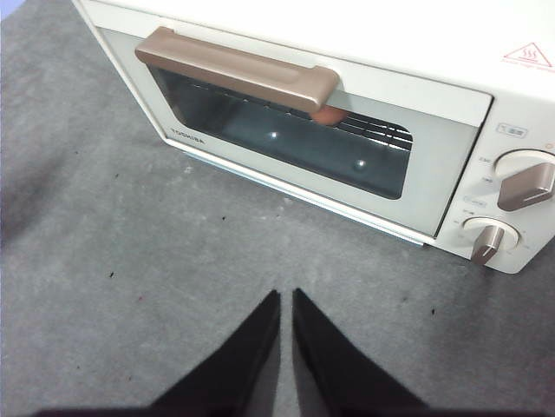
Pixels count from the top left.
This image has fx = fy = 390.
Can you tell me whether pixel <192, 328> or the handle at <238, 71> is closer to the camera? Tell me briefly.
Looks like the handle at <238, 71>.
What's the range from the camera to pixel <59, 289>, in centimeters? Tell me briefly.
Close to 38.8 cm.
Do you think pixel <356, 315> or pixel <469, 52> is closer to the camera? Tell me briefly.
Pixel <469, 52>, by the look of it.
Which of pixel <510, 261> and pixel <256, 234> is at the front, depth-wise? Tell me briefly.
Looks like pixel <510, 261>.
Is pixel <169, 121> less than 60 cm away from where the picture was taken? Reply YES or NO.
YES
